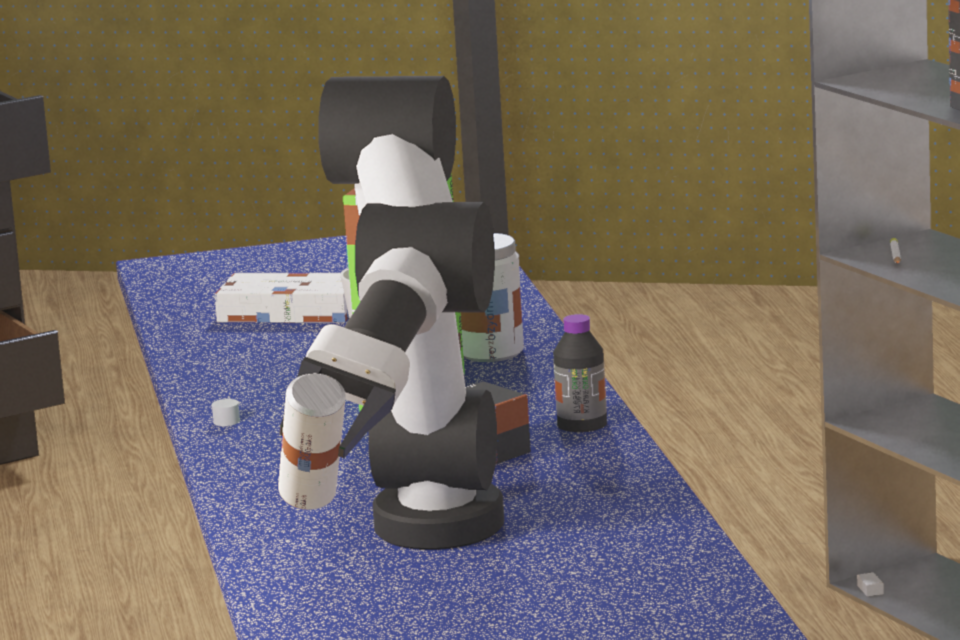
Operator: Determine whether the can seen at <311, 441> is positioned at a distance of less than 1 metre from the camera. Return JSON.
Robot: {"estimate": false}
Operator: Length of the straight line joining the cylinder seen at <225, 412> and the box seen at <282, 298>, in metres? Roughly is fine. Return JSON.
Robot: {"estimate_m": 0.4}
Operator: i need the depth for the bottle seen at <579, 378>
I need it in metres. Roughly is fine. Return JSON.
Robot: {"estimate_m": 3.7}
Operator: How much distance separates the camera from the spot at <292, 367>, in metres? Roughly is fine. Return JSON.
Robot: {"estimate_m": 4.0}
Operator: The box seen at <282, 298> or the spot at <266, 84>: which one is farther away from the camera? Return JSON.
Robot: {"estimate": "spot at <266, 84>"}
